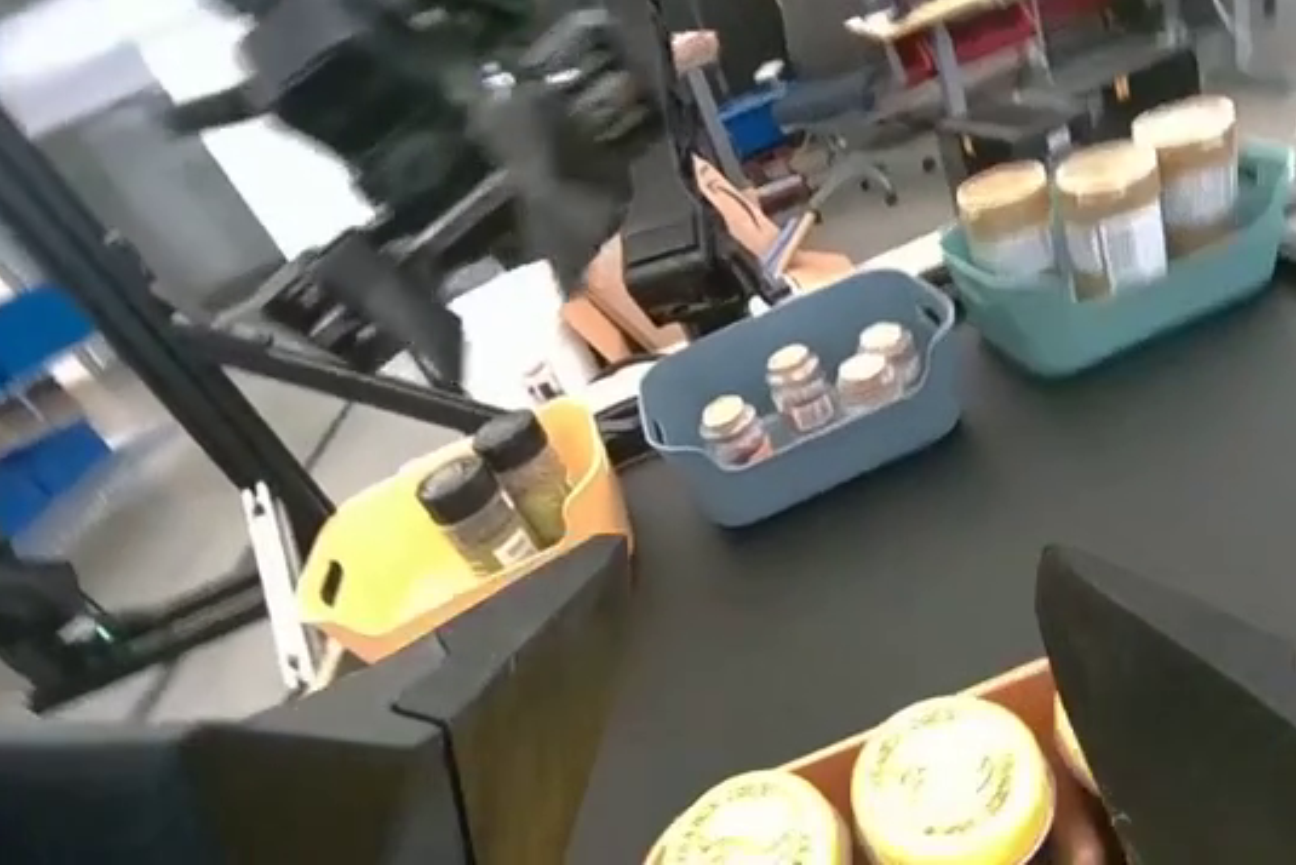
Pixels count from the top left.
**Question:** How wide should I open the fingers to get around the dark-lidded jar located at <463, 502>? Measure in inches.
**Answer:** 1.6 inches

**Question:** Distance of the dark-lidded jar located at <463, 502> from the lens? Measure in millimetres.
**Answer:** 462 millimetres

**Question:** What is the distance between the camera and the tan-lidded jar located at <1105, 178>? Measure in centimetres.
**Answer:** 47.1 centimetres

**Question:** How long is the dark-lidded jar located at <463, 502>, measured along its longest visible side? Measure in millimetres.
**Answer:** 74 millimetres

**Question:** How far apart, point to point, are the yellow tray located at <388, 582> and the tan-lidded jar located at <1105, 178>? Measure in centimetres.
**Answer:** 55.1 centimetres

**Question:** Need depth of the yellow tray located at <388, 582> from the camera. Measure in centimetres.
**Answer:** 56.0 centimetres

